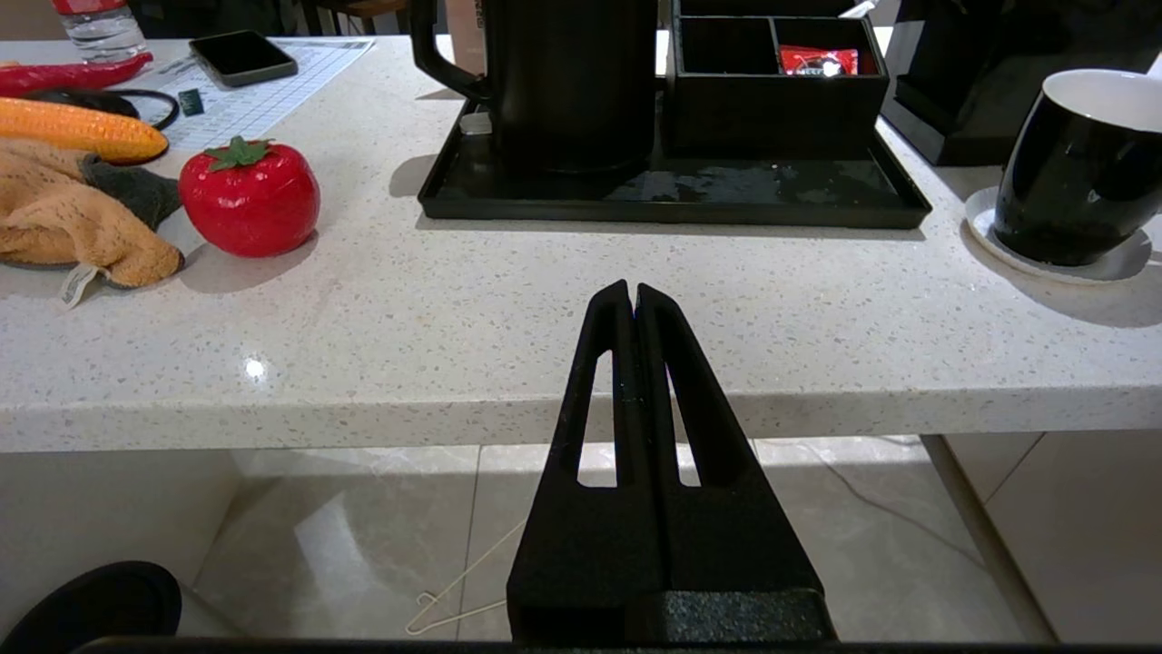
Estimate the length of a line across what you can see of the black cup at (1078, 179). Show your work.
Physical size ~ 12.2 cm
Edges: (1078, 70), (1078, 265)
Size in pixels = 265 - 70 = 195 px
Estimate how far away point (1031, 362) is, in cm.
32.0
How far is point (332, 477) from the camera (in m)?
1.338
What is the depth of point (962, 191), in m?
0.453
